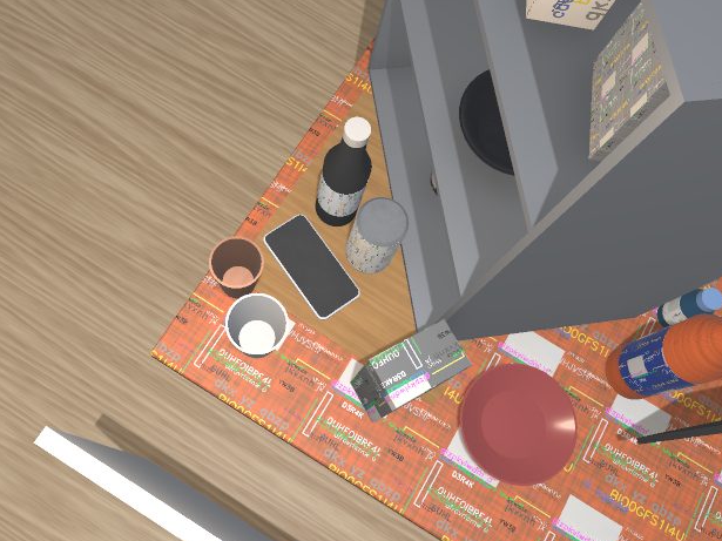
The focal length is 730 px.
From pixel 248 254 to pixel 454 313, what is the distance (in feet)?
0.946

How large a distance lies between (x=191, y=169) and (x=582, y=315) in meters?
1.022

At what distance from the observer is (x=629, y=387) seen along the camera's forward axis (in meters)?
0.972

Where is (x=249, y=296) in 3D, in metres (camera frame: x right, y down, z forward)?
(-0.136, 0.032, 0.888)

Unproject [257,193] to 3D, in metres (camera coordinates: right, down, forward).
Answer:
(-0.238, -0.178, 1.670)

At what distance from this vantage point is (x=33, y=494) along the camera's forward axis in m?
1.418

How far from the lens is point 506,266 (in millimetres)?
649

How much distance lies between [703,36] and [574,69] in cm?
24.3

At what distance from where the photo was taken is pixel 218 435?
1500 mm

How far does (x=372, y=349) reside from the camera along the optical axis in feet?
3.211

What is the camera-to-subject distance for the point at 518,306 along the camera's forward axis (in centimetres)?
83.3

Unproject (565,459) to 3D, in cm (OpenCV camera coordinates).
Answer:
(26.3, 24.3, 94.8)

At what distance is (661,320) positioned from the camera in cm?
104.3

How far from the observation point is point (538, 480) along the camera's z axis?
0.935 meters

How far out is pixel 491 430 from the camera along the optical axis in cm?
96.6
